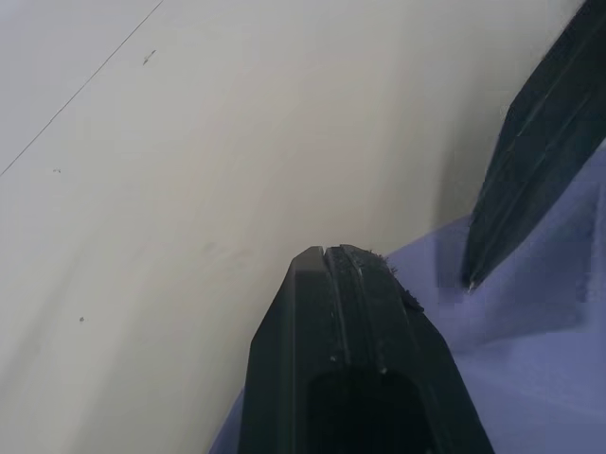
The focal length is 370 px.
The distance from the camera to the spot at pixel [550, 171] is 0.073 metres.
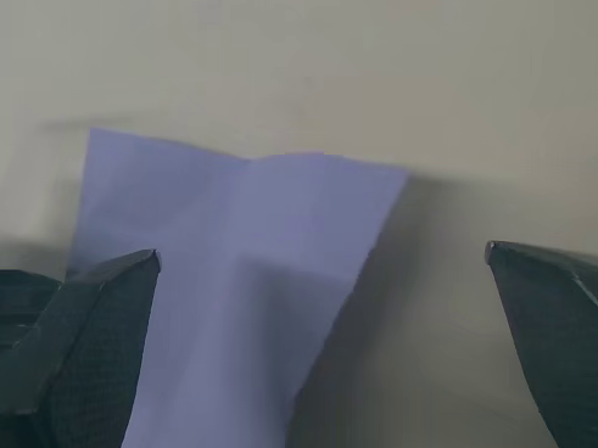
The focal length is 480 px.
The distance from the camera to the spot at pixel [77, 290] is 0.072 metres.
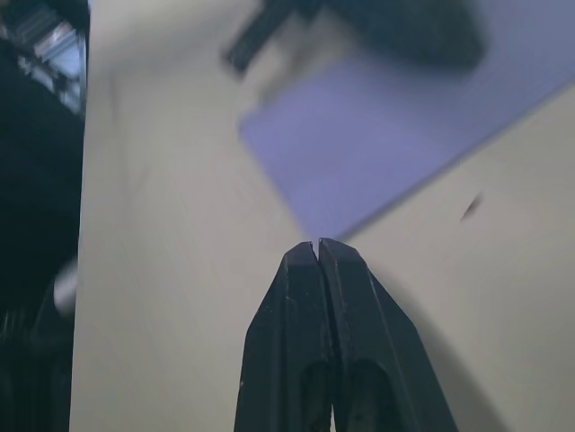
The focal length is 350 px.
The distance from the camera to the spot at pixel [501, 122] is 0.114 metres.
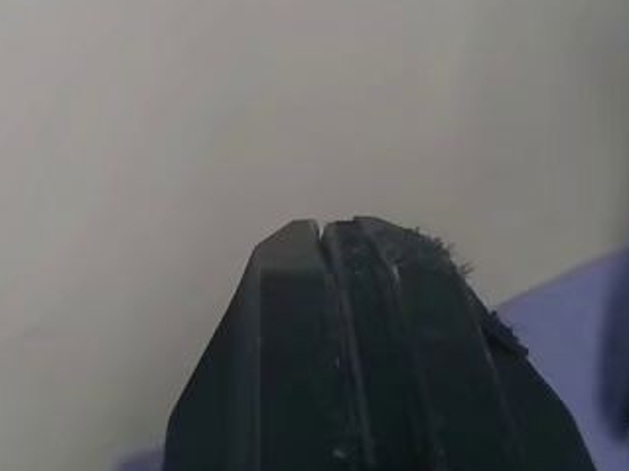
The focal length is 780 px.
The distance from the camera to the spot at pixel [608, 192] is 0.111 metres.
